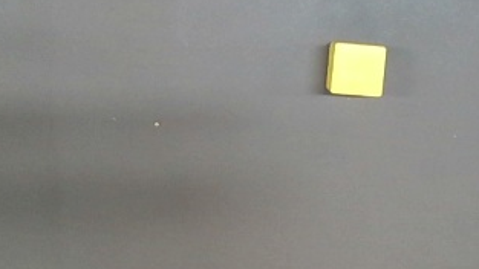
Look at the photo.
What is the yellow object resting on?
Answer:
The yellow block is on a plain grey surface.
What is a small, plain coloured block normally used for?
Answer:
Stacking or building in play
What gripper opening do I need for the block @ x=357, y=69? Report lengths in centimeters. Just the number.
Answer:
5.5
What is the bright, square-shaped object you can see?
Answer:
A yellow block
